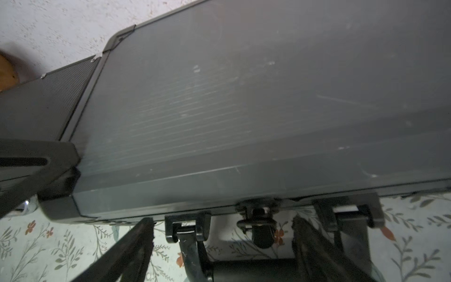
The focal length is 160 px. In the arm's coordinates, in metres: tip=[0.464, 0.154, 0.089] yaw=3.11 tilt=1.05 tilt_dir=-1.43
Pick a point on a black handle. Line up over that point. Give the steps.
Black handle: at (243, 271)
Going straight down, the gripper lands at: (245, 234)
Gap right in the image: about 0.001 m
Gap up in the image: about -0.024 m
Image right, in the arm's axes = (cos(yaw), sin(yaw)) = (cos(3.11), sin(3.11)) = (-1.000, 0.032)
Image up, in the arm's axes = (-sin(yaw), cos(yaw)) = (-0.032, -1.000)
Move = gap right * image right + gap up * image up = 0.001 * (-1.000, 0.032) + (-0.024) * (-0.032, -1.000) = (0.000, 0.024) m
Goal = tip + move = (0.464, 0.154) + (0.000, 0.024) = (0.464, 0.178) m
Distance to move = sqrt(0.000^2 + 0.024^2) = 0.024 m
Already lined up (within 0.02 m)? 0.024 >= 0.02, so no
